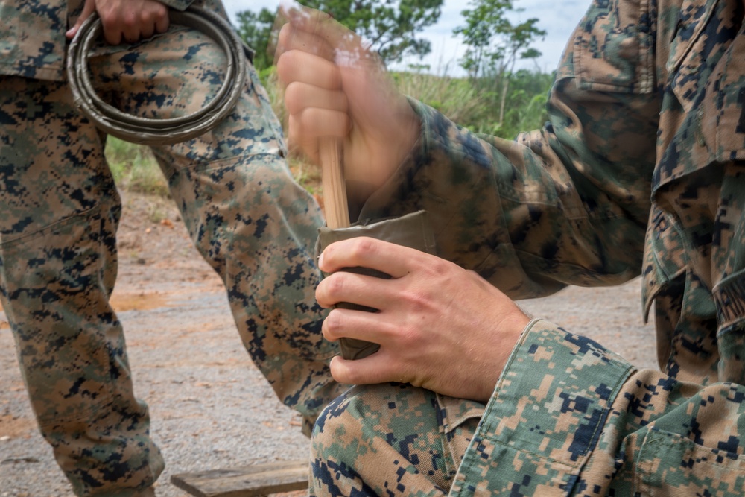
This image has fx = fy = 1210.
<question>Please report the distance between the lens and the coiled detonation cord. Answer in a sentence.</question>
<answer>The range from the camera to the coiled detonation cord is 1.64 m.</answer>
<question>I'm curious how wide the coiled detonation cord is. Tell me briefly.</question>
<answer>The width of the coiled detonation cord is 0.24 m.</answer>
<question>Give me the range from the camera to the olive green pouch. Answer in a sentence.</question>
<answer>From the viewpoint of this photo, the olive green pouch is 0.98 m away.</answer>
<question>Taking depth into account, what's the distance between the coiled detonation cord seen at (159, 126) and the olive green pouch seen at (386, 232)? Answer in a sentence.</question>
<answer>The distance separating the coiled detonation cord seen at (159, 126) and the olive green pouch seen at (386, 232) is roughly 0.73 m.</answer>
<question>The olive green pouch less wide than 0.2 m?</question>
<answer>yep</answer>
